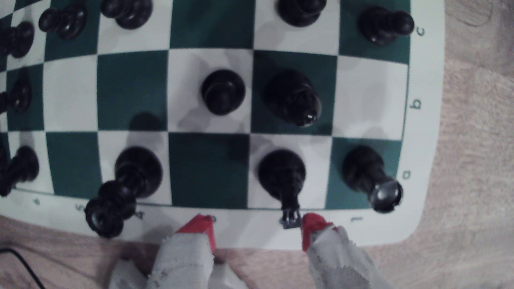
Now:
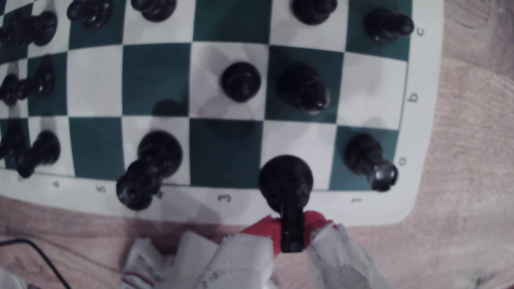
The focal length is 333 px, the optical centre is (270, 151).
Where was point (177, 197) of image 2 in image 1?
[158, 218]
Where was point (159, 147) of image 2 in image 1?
[135, 165]
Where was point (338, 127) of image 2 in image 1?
[334, 139]
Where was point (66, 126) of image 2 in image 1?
[44, 141]
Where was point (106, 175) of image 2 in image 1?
[84, 194]
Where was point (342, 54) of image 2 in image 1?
[335, 57]
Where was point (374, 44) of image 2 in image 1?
[371, 46]
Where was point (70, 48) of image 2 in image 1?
[45, 59]
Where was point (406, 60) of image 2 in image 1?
[407, 63]
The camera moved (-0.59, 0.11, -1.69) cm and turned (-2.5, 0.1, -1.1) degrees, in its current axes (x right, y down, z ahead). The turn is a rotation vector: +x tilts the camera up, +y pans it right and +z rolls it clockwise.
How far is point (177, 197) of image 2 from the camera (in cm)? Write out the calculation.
Same point in image 1: (158, 218)
Lens distortion: too large to triangulate
Estimated depth: about 17.2 cm
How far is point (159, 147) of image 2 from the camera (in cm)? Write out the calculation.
Same point in image 1: (135, 165)
Lens distortion: too large to triangulate
Estimated depth: about 14.8 cm
